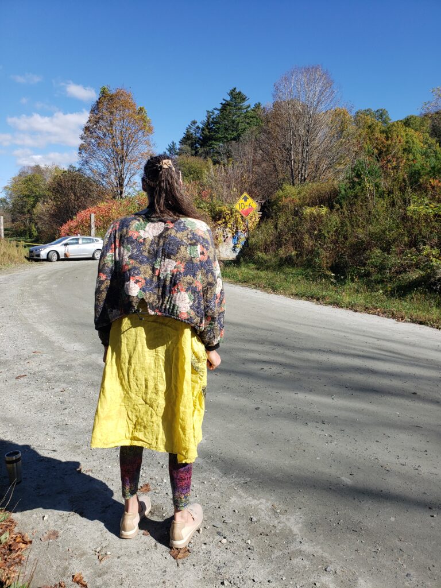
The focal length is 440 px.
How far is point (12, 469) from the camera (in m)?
2.39
